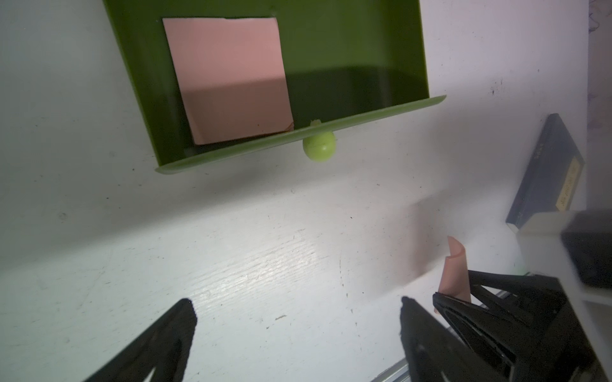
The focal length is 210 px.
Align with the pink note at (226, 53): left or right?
left

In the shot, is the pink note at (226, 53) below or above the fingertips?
above

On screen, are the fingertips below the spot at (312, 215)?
yes

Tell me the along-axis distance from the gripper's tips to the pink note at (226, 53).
roughly 12 centimetres

